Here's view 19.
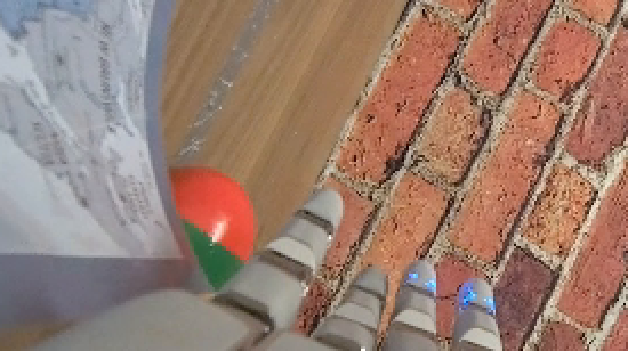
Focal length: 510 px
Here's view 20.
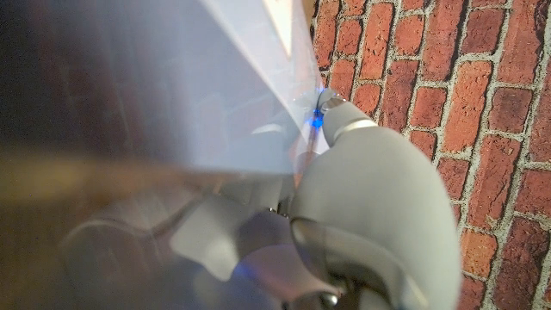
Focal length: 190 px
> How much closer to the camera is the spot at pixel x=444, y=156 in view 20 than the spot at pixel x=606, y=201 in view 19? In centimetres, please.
6.5
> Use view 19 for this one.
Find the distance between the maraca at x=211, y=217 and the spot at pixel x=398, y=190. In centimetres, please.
32.1
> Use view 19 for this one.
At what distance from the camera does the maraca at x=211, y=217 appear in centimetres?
24.5
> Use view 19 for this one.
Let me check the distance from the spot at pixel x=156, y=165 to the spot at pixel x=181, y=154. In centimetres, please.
9.0
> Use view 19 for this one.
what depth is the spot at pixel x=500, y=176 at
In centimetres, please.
52.1
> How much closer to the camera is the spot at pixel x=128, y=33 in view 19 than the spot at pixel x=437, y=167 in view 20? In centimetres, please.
23.5
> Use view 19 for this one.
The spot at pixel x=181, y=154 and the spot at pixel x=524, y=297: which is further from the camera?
spot at pixel x=524, y=297
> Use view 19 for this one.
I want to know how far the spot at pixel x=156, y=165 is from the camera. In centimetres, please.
20.5
